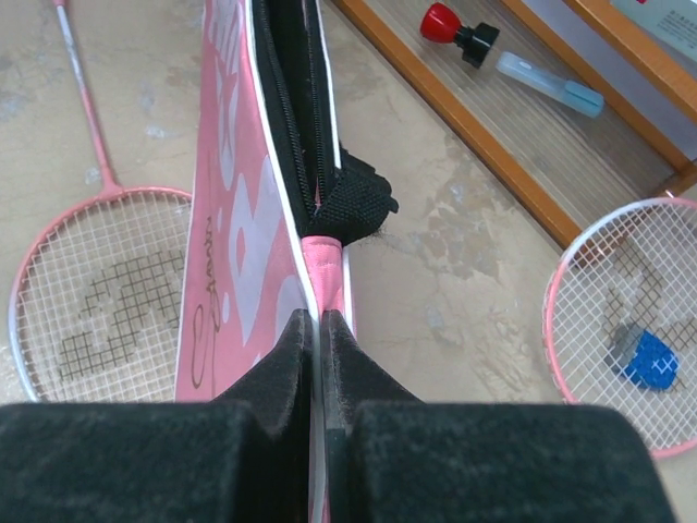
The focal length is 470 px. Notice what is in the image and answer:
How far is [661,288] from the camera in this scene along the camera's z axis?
436mm

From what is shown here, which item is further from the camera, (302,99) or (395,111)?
(395,111)

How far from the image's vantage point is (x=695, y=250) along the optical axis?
1.603 feet

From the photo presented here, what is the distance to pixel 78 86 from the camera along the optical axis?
0.439m

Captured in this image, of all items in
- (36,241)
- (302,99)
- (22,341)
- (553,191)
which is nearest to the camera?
(302,99)

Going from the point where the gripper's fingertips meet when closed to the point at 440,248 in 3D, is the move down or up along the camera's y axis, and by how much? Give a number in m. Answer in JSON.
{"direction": "up", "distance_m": 0.029}

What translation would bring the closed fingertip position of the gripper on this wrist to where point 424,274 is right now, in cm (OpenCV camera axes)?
(7.8, -0.6, 28.6)

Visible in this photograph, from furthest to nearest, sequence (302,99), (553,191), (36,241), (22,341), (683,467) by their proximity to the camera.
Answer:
(553,191)
(683,467)
(36,241)
(22,341)
(302,99)

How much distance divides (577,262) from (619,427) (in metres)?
0.432

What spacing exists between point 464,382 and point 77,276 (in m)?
0.336

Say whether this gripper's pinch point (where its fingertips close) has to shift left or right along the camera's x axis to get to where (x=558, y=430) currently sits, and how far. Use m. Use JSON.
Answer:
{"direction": "right", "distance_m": 0.025}

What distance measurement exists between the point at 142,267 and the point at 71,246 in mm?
62

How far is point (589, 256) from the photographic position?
429 millimetres

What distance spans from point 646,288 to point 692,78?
175 mm

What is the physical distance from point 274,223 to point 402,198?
316mm

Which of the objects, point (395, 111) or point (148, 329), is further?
point (395, 111)

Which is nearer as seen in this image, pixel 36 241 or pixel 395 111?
pixel 36 241

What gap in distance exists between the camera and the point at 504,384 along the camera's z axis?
0.412 m

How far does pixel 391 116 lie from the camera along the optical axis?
493 mm

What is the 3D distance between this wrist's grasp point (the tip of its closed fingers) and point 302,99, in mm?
75

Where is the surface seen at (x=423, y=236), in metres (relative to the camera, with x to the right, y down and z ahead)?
(0.069, -0.023, 0.449)

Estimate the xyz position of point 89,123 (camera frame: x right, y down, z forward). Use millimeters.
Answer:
(-242, -129, 428)

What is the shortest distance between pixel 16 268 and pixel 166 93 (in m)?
0.212

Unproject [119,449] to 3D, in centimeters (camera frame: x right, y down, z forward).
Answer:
(-1.6, 1.3, 3.1)

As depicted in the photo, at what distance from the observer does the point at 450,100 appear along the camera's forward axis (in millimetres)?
484

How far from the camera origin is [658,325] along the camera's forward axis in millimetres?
430

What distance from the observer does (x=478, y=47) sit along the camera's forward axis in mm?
489
